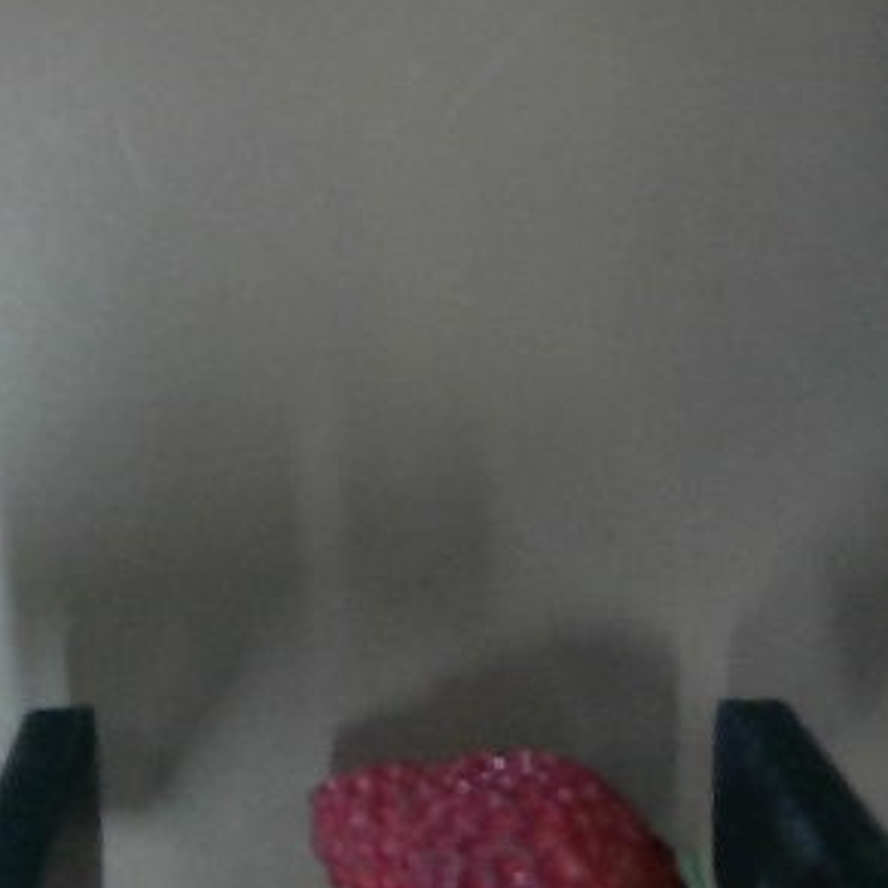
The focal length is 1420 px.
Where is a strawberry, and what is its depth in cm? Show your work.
Position in the image: (483, 868)
Endpoints: (328, 869), (678, 869)
Size in pixels = 678 - 328 = 350 px
True size ≈ 3.5 cm
Distance from the camera = focal length · true size / size in pixels = 1420 · 3.5 / 350 = 14.2 cm
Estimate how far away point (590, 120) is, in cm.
14.4
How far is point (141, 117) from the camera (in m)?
0.143
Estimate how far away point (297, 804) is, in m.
0.156
